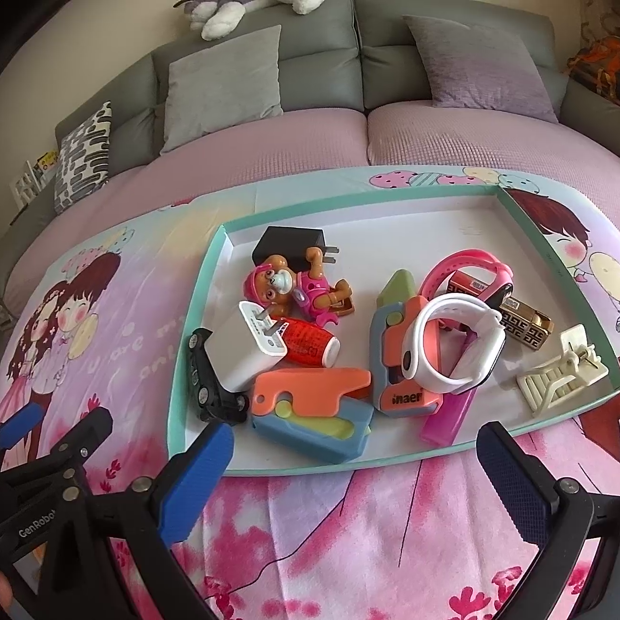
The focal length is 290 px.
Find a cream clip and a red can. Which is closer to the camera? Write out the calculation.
Cream clip: pixel (562, 372), depth ≈ 13.6 cm
Red can: pixel (312, 346), depth ≈ 18.0 cm
Compare the depths: 13.6 < 18.0
Closer: cream clip
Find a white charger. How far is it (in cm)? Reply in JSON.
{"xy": [242, 353], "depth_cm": 16.5}
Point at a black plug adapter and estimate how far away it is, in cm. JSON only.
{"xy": [290, 241], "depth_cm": 22.7}
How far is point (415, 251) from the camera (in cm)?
24.5
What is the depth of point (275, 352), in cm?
16.8
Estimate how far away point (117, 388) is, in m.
0.206
